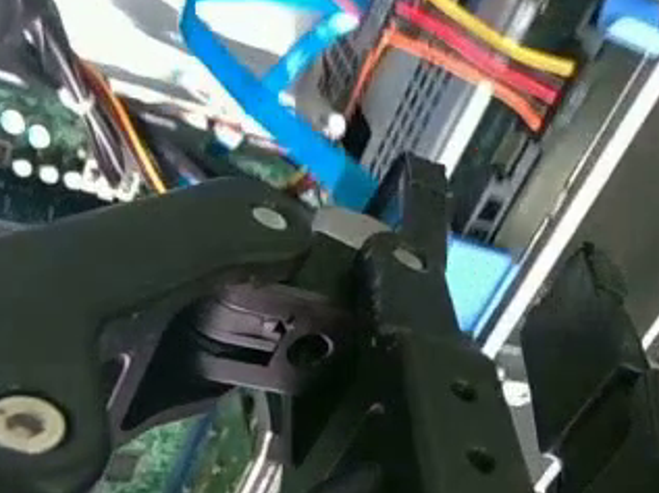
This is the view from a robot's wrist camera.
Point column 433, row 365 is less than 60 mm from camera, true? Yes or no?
no
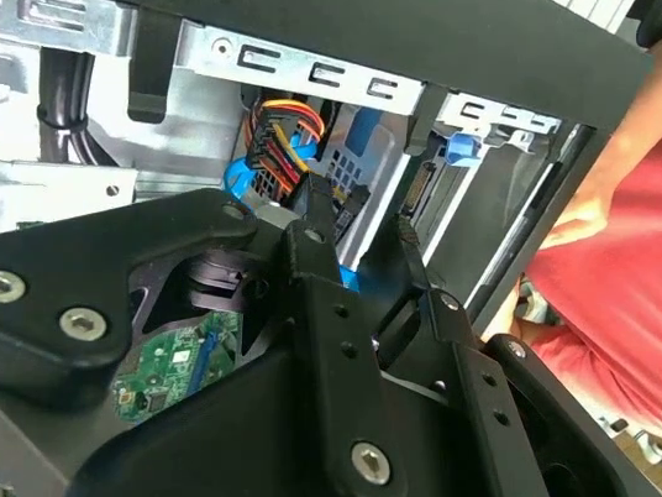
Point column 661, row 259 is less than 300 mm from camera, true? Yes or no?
no
